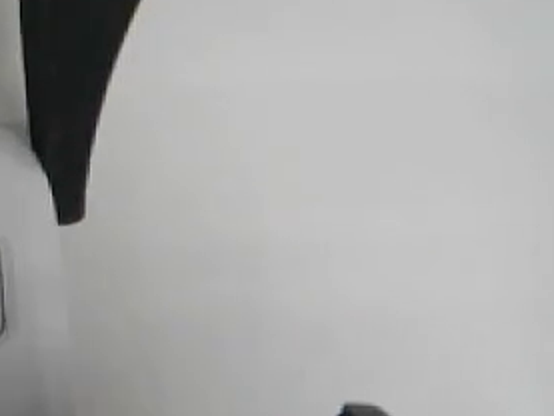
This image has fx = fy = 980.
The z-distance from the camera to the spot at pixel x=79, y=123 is 15.7 cm.
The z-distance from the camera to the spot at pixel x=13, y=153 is 16.3 cm.
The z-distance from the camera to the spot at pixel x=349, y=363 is 19.0 cm.
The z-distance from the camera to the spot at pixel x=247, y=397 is 18.2 cm.
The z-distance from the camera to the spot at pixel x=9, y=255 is 15.4 cm.
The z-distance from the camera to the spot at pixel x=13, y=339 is 14.9 cm.
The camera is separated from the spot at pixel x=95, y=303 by 18.0 cm.
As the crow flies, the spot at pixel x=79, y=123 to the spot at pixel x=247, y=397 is 6.1 cm.
